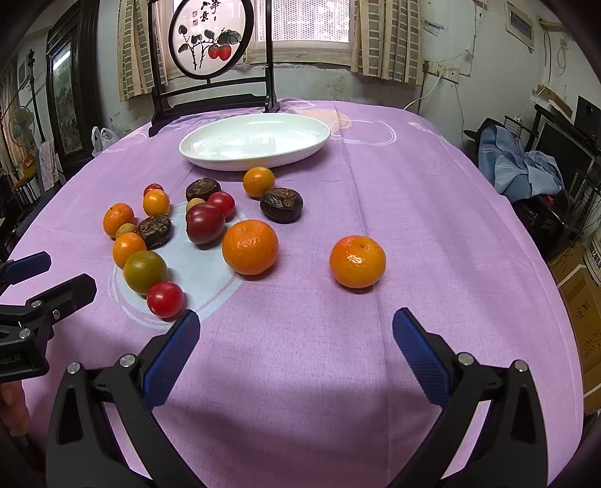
How about the larger orange located at <249, 248>, does it exceed 7 cm across? Answer yes or no.
No
Report the point-to-point distance between the larger orange located at <249, 248> and the red tomato located at <165, 298>.
Estimated: 7.4 cm.
